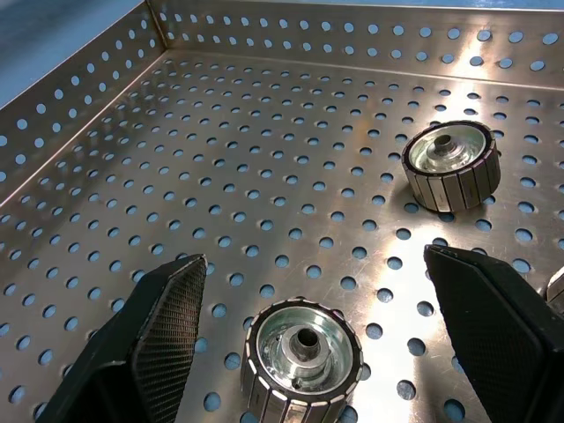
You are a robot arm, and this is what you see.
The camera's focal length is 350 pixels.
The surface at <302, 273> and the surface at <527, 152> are 13 cm apart.
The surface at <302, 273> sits 16 cm from the camera.
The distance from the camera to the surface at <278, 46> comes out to 27 cm.
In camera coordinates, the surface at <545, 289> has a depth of 14 cm.
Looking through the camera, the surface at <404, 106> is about 21 cm away.
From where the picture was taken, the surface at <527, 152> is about 18 cm away.
